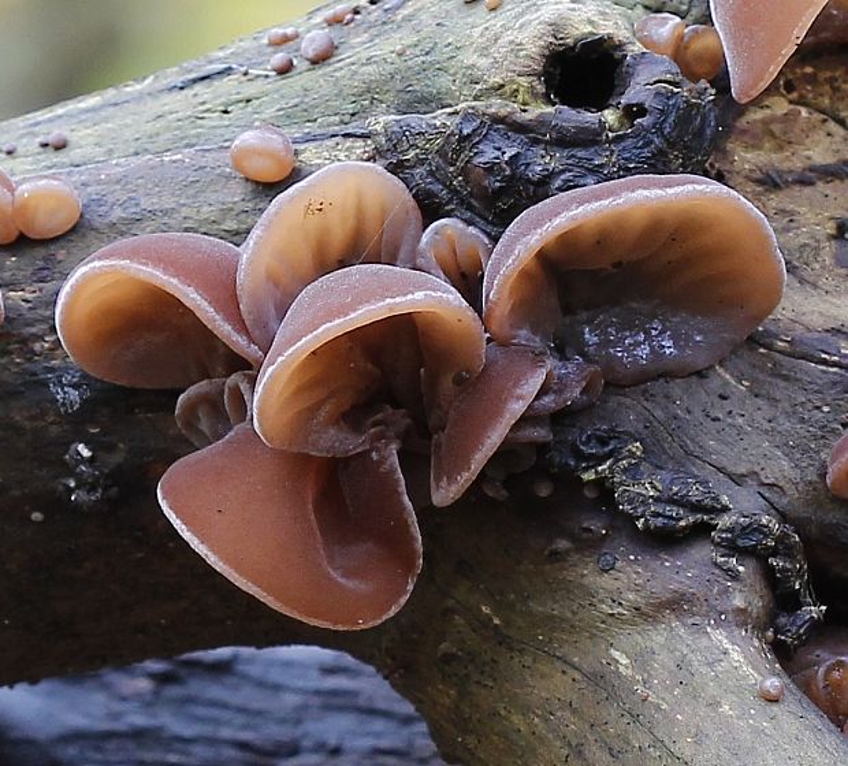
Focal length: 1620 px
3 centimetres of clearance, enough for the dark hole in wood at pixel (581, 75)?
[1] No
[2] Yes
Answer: [2]
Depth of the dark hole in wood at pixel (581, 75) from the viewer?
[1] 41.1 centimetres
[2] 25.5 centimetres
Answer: [2]
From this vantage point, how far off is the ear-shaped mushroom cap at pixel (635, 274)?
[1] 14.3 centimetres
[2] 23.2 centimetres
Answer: [2]
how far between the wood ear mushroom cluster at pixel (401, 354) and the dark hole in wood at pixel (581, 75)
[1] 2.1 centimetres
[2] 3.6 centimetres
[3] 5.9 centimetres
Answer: [3]
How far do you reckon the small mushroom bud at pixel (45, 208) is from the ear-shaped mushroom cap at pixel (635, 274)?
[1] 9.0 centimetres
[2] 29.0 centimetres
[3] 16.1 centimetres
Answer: [1]
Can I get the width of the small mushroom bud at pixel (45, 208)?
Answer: 1.0 centimetres.
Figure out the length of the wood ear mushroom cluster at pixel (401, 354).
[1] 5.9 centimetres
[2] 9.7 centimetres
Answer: [2]
